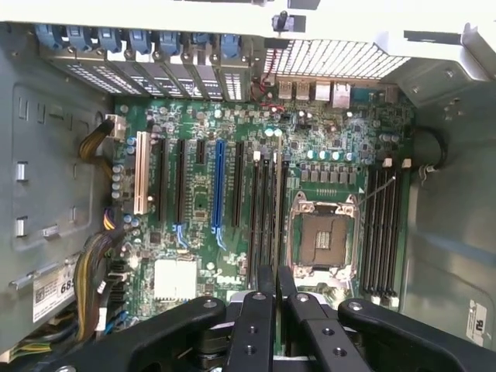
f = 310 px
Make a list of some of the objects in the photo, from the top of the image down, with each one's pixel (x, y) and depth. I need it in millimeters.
1. blue expansion slot: [220, 146], 318 mm
2. black cable bundle: [88, 146], 255 mm
3. black cable bundle: [443, 147], 277 mm
4. black expansion slot: [201, 155], 318 mm
5. black memory slot: [180, 163], 320 mm
6. black memory slot: [285, 165], 318 mm
7. black memory slot: [163, 166], 317 mm
8. black memory slot: [397, 186], 326 mm
9. green motherboard: [207, 194], 327 mm
10. black memory slot: [237, 195], 321 mm
11. black expansion slot: [382, 212], 330 mm
12. black memory slot: [261, 234], 328 mm
13. black memory slot: [387, 245], 331 mm
14. black cable bundle: [99, 246], 252 mm
15. black memory slot: [252, 253], 329 mm
16. black memory slot: [366, 256], 332 mm

